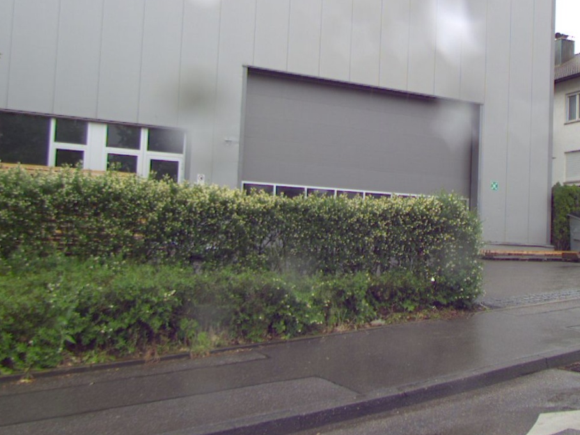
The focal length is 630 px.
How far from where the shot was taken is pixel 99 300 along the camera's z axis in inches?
244

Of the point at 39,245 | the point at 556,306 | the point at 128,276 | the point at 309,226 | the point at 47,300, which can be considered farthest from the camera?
the point at 556,306

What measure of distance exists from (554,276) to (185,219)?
30.8 feet

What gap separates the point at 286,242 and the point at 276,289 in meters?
1.21

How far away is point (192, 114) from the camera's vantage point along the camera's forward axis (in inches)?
681

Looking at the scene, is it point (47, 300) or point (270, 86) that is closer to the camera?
point (47, 300)

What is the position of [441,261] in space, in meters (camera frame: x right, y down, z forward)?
(2.15, 0.59, 8.81)

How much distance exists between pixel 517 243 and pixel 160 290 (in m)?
17.0

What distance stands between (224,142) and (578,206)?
12682 mm

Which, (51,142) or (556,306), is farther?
(51,142)

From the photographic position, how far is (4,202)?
23.6ft

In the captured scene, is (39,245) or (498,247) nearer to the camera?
(39,245)

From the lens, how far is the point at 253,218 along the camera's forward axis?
7.95 meters

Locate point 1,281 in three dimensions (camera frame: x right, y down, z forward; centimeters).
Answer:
(-268, 58, 628)

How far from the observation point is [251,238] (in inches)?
318

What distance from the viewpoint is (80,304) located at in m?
6.16

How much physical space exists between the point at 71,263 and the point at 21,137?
33.4 feet

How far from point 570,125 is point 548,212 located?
962 cm

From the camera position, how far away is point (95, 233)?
7585 mm

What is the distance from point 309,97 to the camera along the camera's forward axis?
18.9 m

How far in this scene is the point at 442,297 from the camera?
8.56m

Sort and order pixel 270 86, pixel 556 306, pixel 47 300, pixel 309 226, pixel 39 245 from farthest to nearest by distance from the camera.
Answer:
1. pixel 270 86
2. pixel 556 306
3. pixel 309 226
4. pixel 39 245
5. pixel 47 300

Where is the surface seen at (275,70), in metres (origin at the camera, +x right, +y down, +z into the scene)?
(-0.40, -4.09, 18.37)
